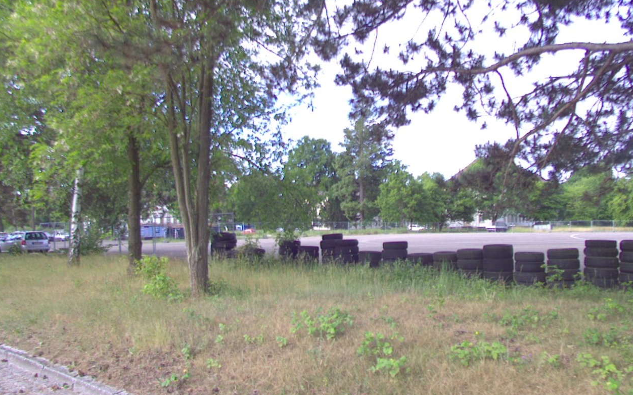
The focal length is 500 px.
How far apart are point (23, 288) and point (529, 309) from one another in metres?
9.60

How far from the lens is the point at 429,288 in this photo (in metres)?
9.54

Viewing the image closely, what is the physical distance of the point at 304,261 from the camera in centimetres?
1190

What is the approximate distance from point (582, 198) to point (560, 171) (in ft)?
1.93

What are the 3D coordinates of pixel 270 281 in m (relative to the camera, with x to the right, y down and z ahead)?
(-0.95, 1.71, 10.51)

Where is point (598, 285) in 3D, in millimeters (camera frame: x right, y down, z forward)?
(4501, 1367, 7821)

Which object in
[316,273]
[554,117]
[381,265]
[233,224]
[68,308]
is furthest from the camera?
[233,224]

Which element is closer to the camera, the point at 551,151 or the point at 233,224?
the point at 551,151

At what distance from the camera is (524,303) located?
7148 millimetres

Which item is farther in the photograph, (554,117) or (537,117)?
(537,117)

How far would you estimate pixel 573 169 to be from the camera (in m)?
8.29

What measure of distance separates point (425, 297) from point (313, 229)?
5796 millimetres

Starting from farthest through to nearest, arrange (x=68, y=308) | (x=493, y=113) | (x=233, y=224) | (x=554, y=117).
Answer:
(x=233, y=224), (x=493, y=113), (x=68, y=308), (x=554, y=117)

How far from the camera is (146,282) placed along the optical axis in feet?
35.9

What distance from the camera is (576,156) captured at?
7.82 meters

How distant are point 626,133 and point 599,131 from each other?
45cm

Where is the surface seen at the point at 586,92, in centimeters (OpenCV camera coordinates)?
(381, -143, 704)

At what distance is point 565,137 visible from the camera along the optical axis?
329 inches

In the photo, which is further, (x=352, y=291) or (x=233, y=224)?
(x=233, y=224)

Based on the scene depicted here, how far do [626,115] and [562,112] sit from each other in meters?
1.31

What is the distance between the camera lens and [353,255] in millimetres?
12923

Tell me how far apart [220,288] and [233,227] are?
9.32 m

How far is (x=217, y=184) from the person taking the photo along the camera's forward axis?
10911mm
